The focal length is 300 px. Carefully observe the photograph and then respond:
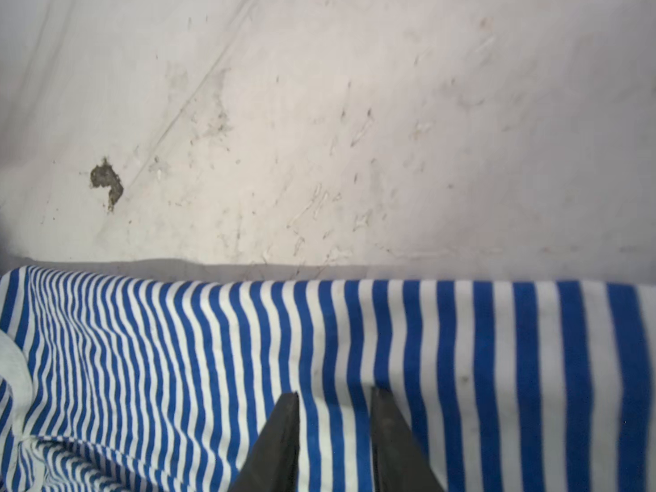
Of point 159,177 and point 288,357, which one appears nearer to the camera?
point 288,357

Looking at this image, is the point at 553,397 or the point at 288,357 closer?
the point at 553,397

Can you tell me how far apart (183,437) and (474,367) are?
0.437 ft

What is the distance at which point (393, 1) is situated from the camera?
0.290ft

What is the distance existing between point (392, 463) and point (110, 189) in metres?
0.180

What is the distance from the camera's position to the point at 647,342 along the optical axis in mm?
68

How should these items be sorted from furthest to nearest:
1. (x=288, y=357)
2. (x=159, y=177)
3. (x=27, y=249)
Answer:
(x=27, y=249) → (x=159, y=177) → (x=288, y=357)

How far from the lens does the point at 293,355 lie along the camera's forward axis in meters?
0.111

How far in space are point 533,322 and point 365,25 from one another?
0.095 m

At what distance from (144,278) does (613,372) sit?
0.183m

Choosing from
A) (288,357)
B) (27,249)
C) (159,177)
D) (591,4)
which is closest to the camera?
(591,4)

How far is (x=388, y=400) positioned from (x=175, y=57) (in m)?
0.154

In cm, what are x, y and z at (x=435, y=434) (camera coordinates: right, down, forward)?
(3.1, 5.1, 8.9)

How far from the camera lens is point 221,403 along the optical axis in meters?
0.130

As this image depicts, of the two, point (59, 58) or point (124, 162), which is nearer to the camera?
point (124, 162)

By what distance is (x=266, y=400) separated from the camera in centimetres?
11.8

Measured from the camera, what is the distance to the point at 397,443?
0.234ft

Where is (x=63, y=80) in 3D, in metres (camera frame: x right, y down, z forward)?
(-0.158, -0.093, 0.178)

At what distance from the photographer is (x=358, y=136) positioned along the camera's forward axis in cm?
9.8

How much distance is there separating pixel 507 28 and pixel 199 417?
0.567ft

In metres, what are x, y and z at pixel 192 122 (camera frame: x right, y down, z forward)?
(-0.059, -0.051, 0.131)

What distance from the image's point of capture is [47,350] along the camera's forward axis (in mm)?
200

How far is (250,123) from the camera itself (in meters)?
0.117
